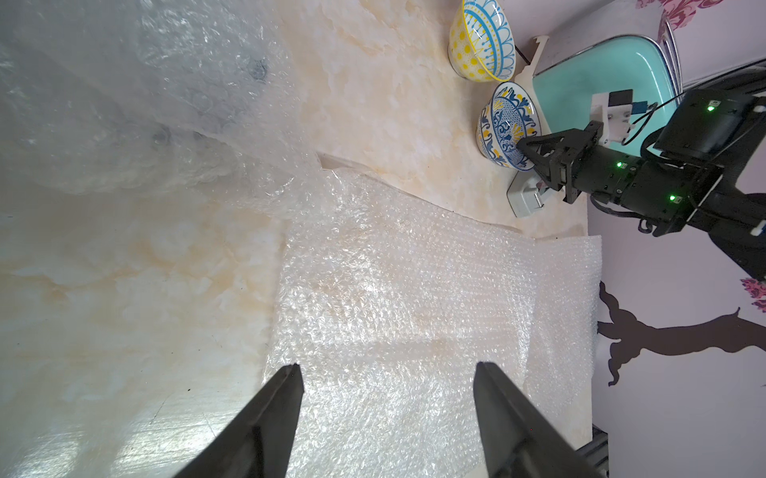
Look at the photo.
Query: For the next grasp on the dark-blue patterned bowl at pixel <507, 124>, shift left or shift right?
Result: Right.
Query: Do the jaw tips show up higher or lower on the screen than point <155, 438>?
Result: Higher.
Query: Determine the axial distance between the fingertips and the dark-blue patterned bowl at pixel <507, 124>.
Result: 371 mm.
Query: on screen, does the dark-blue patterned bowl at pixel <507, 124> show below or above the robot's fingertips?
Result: Above.
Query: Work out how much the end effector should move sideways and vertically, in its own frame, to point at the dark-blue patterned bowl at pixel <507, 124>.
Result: 188 mm to the right and 41 mm up.
